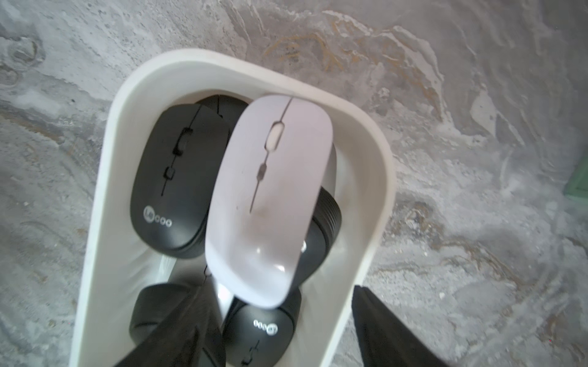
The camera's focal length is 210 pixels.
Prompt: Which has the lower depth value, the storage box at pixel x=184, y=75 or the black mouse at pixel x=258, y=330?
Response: The storage box

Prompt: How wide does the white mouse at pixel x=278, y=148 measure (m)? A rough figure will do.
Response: Around 0.05 m

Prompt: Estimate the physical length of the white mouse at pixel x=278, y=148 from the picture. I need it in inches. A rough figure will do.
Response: Around 4 in

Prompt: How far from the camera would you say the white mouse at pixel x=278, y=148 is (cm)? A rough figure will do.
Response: Around 10 cm

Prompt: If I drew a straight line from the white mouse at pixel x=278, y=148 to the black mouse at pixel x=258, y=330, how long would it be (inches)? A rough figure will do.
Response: Around 6 in

